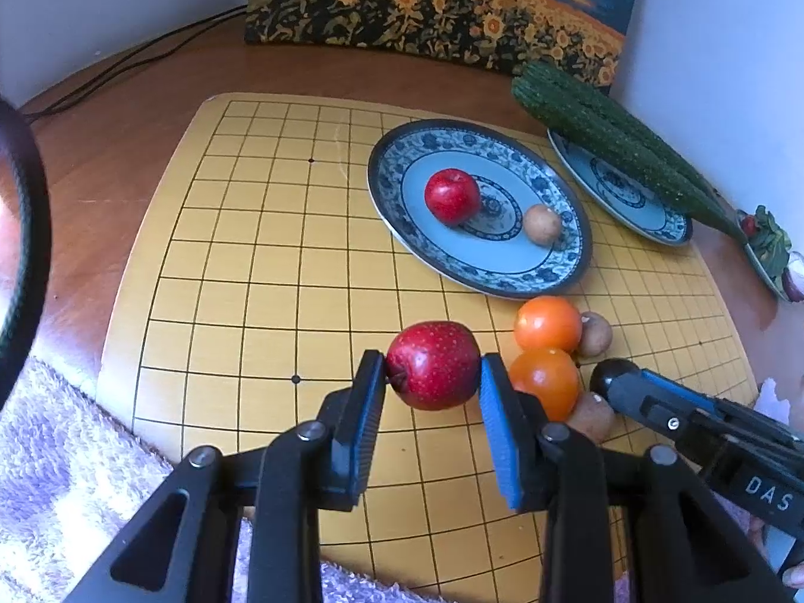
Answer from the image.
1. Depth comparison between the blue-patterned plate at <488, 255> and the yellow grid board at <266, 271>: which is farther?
the blue-patterned plate
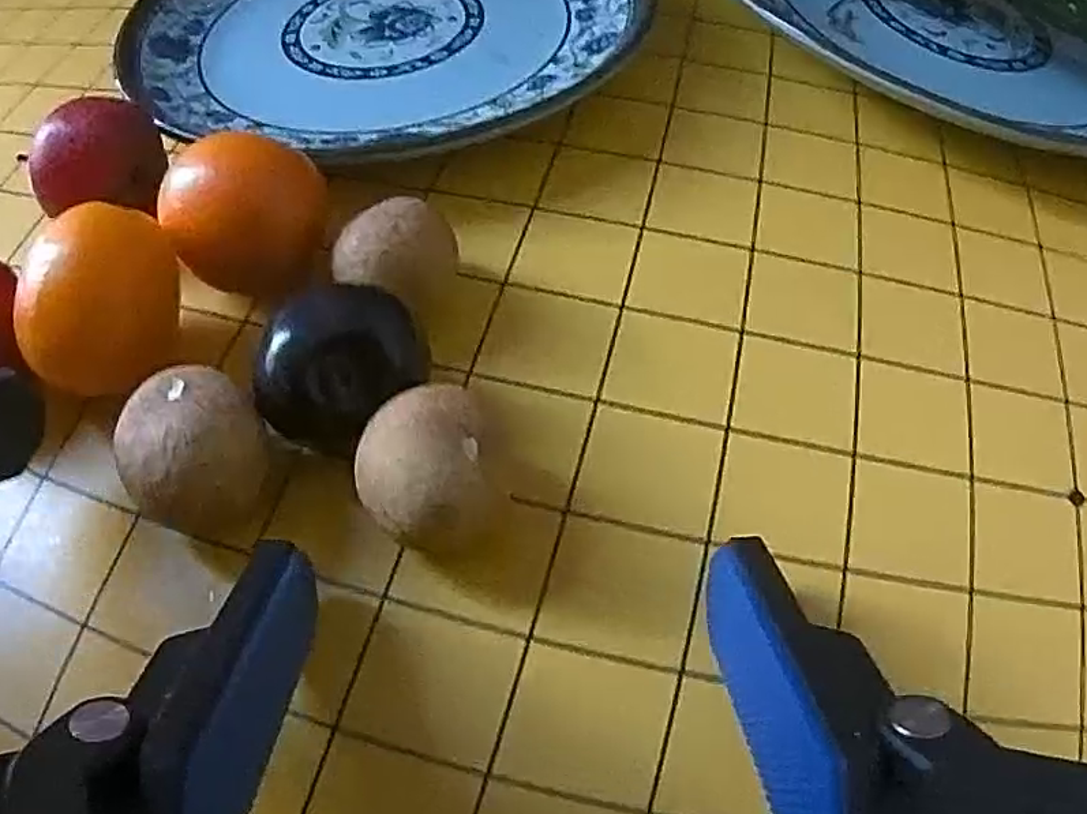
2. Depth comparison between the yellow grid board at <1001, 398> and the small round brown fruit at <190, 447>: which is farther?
the yellow grid board
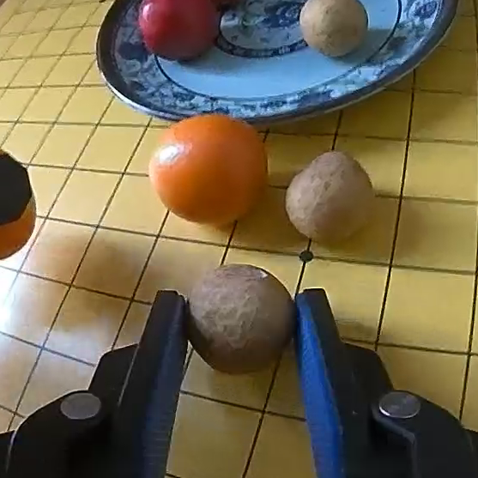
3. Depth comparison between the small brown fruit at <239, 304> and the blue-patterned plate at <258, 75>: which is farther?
the blue-patterned plate
